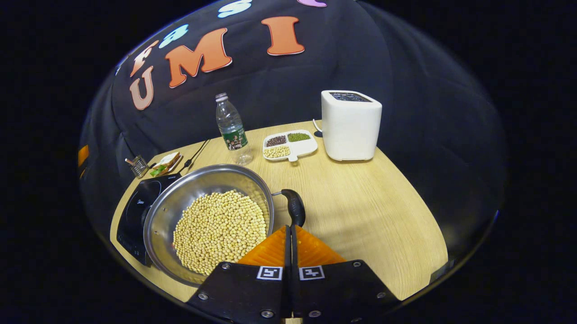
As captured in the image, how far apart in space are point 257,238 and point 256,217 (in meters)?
0.042

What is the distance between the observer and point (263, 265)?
7.4cm

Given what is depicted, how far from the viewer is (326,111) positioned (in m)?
0.302

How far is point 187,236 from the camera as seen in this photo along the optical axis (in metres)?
0.186

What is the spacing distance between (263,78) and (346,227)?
2.098 ft

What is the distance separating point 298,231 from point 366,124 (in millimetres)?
257

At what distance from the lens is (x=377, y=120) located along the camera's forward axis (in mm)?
244

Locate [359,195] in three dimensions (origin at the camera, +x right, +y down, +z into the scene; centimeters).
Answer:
(13.0, 6.4, 23.9)

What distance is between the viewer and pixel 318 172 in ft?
1.028

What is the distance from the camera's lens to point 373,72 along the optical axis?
449mm

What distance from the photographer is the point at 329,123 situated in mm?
288

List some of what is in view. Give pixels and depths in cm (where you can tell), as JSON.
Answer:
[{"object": "black handle", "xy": [293, 208]}, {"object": "silver pot", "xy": [180, 202], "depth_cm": 24.0}, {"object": "white toaster", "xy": [350, 126], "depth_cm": 26.3}, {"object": "light wood-grain tabletop", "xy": [374, 215], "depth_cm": 19.6}, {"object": "black induction cooktop", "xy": [135, 208]}]

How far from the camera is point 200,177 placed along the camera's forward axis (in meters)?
0.270

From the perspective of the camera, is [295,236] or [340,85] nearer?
[295,236]

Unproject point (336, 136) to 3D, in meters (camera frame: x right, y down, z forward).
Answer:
(0.100, -0.071, 0.288)

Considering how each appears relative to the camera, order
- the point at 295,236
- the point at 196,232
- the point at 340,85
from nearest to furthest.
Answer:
the point at 295,236, the point at 196,232, the point at 340,85

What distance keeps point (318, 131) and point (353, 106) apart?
9.62 inches

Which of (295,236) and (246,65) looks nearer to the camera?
(295,236)
